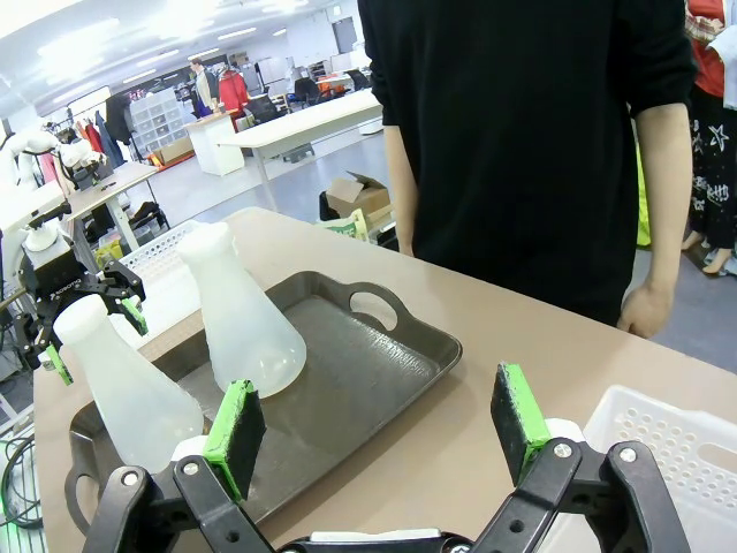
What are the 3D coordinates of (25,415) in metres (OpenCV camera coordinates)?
(-2.014, 0.758, 1.762)

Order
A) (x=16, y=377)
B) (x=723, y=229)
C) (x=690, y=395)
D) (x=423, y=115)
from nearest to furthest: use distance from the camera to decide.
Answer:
(x=690, y=395) < (x=423, y=115) < (x=723, y=229) < (x=16, y=377)

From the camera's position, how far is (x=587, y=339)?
0.377 meters

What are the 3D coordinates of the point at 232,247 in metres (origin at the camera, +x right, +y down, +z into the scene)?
(-0.124, -0.035, 0.362)

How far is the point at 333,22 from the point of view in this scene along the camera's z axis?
5.512m

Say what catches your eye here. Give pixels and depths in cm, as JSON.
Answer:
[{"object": "tray", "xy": [369, 369], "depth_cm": 41.4}]

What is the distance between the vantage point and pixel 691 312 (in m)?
1.444

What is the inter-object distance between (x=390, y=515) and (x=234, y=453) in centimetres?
22.3

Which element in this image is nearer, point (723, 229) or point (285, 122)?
point (723, 229)

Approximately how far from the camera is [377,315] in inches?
18.88

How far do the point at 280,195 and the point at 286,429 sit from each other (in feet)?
12.210

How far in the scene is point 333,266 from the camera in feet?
2.023

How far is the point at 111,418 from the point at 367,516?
9.28 inches

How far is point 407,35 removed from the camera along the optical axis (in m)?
0.425

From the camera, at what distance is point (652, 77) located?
0.325 meters

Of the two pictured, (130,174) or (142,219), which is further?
(142,219)

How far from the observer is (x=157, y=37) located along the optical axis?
4.504 m

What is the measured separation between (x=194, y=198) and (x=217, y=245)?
450.8 cm
